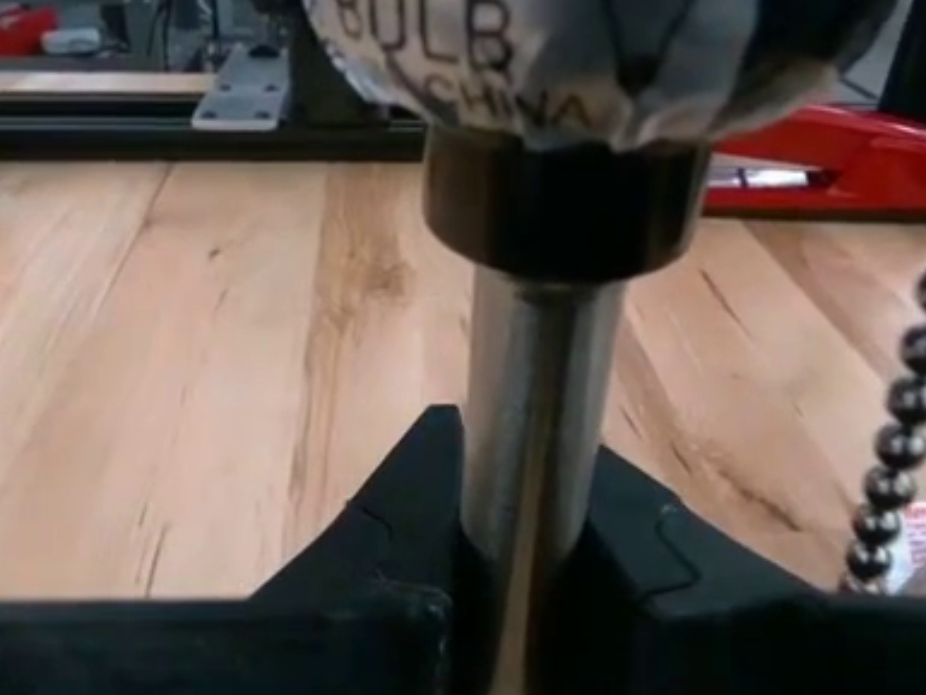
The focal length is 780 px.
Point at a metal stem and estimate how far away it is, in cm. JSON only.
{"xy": [544, 325], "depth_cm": 6.3}
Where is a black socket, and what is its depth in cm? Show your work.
Pixel: (576, 215)
Opposite edges: (425, 199), (694, 219)
Size in the image = √((694 - 425)² + (219 - 199)²) = 270 px
Physical size ≈ 2.2 cm
Depth = focal length × physical size / size in the image = 780 × 2.2 / 270 = 6.4 cm
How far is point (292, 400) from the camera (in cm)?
27.2
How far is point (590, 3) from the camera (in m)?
0.049
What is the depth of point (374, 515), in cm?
7.1
